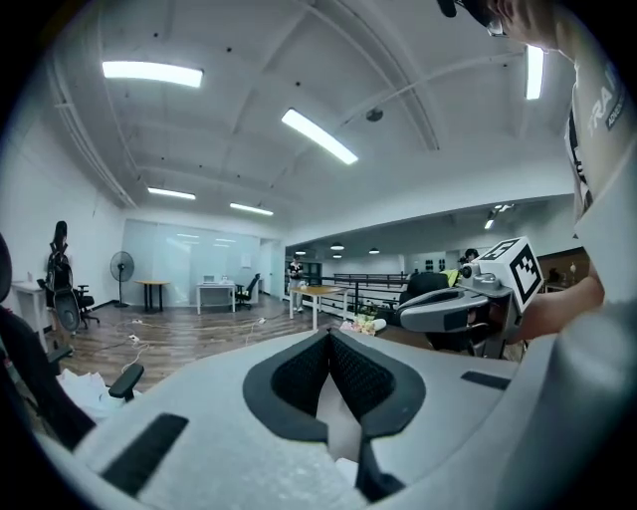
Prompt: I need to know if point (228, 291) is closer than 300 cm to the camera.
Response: No

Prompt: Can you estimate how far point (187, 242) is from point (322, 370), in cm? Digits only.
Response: 518.2

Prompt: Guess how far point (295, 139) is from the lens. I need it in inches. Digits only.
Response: 99.6

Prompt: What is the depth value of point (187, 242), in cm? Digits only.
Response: 347.5

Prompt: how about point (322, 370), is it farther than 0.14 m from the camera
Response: No

